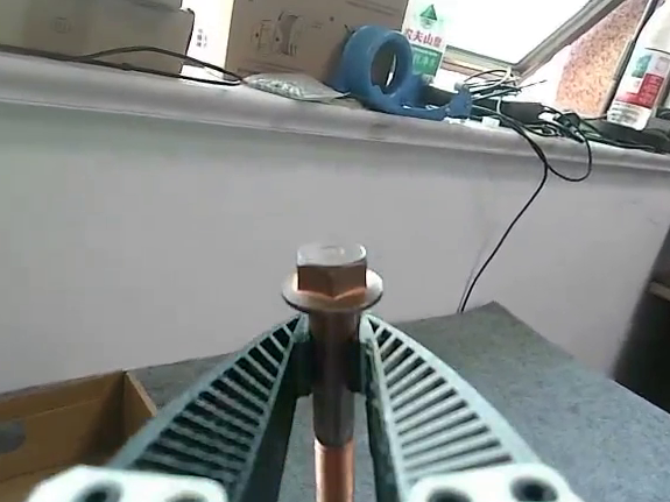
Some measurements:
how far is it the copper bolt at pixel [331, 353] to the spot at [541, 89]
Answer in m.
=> Just about 1.567 metres.
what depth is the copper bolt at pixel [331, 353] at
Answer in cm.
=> It's 10.7 centimetres away.
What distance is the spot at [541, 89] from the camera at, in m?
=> I'd say 1.479 metres.
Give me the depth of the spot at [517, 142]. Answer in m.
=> Its depth is about 0.640 metres.
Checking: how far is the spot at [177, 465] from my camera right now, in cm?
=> Depth: 8.4 centimetres.
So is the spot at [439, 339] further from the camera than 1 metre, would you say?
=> No.
